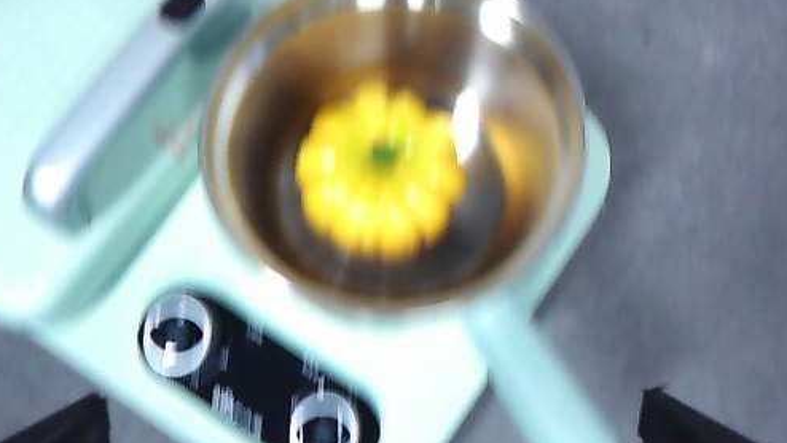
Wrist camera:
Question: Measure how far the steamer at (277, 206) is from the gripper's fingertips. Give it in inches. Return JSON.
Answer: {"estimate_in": 7.8}

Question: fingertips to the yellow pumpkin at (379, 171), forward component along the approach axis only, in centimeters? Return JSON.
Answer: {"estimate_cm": 19.8}

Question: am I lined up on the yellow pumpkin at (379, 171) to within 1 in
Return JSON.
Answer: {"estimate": true}

